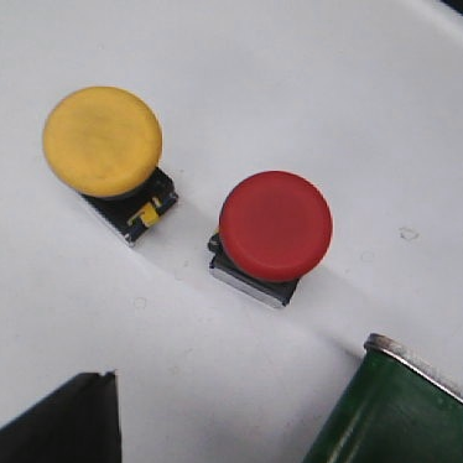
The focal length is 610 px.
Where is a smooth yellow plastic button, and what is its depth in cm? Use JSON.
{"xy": [102, 135], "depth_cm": 20.2}
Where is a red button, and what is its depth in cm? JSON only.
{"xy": [275, 219], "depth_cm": 20.3}
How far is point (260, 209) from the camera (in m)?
0.203
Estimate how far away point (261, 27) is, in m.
0.301
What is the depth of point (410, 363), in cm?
20.4
